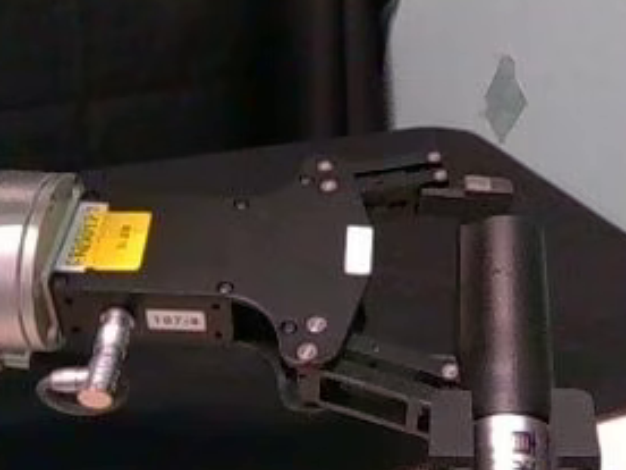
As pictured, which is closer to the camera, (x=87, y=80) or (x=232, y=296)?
(x=232, y=296)

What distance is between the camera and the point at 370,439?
423mm

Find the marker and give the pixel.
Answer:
[502, 373]

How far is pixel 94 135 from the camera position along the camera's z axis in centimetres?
91.6

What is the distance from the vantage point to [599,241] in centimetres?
60.1

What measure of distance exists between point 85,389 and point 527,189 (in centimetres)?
48.6

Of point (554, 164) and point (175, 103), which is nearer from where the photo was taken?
point (554, 164)

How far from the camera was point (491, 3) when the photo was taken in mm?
755

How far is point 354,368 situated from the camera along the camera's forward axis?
27.3 centimetres

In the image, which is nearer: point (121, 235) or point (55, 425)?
point (121, 235)

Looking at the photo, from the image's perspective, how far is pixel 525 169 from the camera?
2.410 feet

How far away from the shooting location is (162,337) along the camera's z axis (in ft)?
0.995

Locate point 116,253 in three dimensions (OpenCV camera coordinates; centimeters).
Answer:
(-6.1, 0.5, 30.0)

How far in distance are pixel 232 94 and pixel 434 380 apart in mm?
725

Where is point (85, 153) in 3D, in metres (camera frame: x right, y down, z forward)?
(-0.219, -0.082, 0.918)

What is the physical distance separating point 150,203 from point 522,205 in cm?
41.5

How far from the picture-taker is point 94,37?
34.74 inches

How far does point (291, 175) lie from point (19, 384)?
0.290 meters
